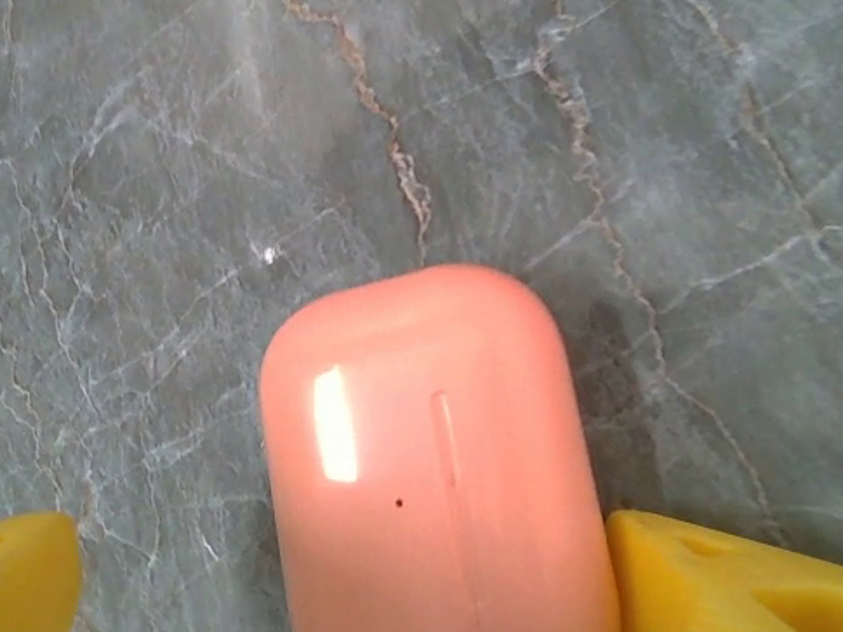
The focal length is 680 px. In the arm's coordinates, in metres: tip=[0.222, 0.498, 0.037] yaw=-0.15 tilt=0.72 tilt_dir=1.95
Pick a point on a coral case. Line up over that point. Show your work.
Coral case: pixel (424, 488)
Spot straight below the gripper: (338, 544)
Error right in the picture ≈ 0.016 m
Error up in the picture ≈ 0.009 m
Picture right, in the arm's axes = (cos(yaw), sin(yaw)) = (cos(-0.15), sin(-0.15)) = (0.989, -0.149)
Picture up, in the arm's axes = (-sin(yaw), cos(yaw)) = (0.149, 0.989)
Move = error right × picture right + error up × picture up = 0.016 × (0.989, -0.149) + 0.009 × (0.149, 0.989) = (0.017, 0.007) m
Goal = tip + move = (0.222, 0.498) + (0.017, 0.007) = (0.239, 0.505) m
Length of the move = √(0.017² + 0.007²) = 0.018 m
Lined up before the move (within 0.02 m)? 0.018 < 0.02, so yes
